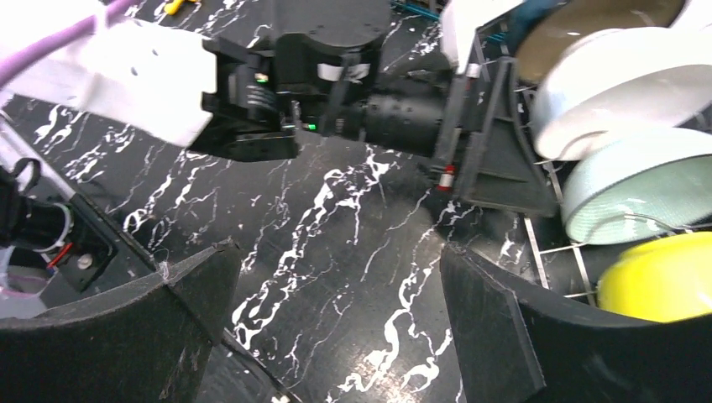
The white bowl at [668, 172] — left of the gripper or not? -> No.
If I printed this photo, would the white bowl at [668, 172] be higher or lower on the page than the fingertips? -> Higher.
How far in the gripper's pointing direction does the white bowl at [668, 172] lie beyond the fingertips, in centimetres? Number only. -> 9.2
